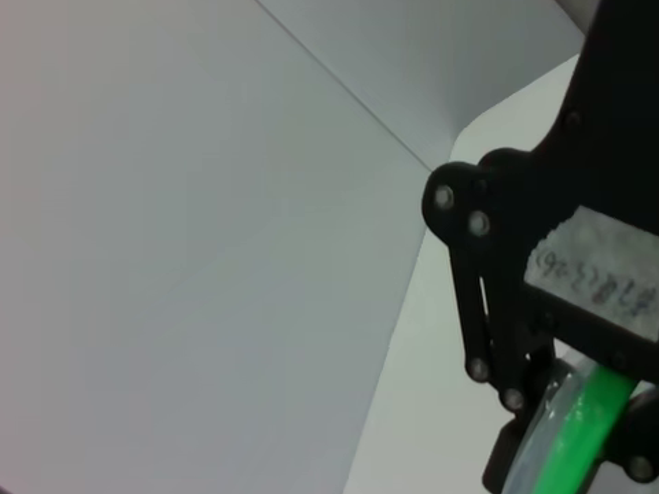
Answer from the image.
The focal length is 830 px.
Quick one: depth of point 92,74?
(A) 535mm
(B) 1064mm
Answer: (A) 535mm
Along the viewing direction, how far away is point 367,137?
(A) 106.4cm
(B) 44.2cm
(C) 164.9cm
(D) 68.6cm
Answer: (D) 68.6cm
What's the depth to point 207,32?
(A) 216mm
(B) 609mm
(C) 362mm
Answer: (B) 609mm
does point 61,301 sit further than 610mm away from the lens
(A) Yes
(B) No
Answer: (B) No
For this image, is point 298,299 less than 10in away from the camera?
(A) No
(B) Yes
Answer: (A) No
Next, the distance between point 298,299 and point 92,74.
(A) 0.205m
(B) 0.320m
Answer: (A) 0.205m
